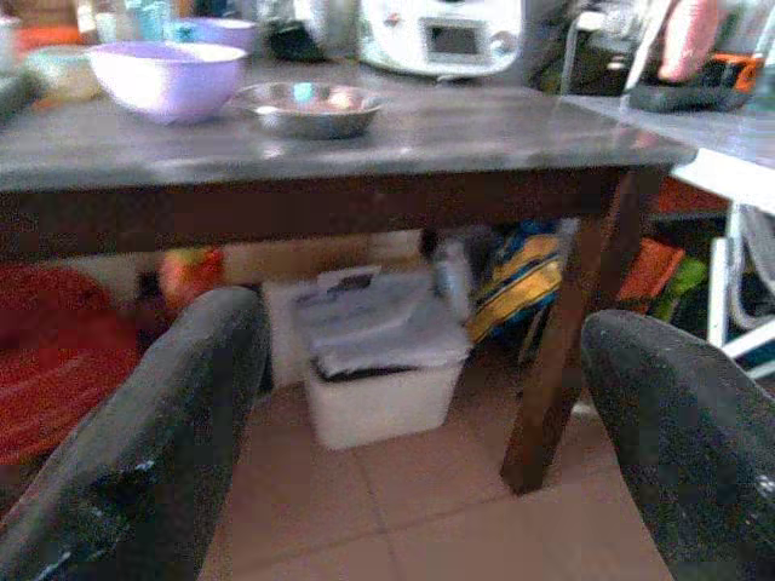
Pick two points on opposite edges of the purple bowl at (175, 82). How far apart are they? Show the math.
True size ~ 13.2 cm
Edge pixels: (99, 80), (241, 84)
Size in the image = sqrt((241 - 99)**2 + (84 - 80)**2) = 142 px
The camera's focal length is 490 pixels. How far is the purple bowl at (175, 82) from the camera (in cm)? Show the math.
Distance from the camera = focal length * true size / size in the image = 490 * 13.2 / 142 = 45.5 cm
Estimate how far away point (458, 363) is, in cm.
98.8
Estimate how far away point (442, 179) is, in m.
0.509
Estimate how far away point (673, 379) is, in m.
0.074
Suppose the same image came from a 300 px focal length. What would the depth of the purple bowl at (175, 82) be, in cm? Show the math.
Distance from the camera = focal length * true size / size in the image = 300 * 13.2 / 142 = 27.9 cm
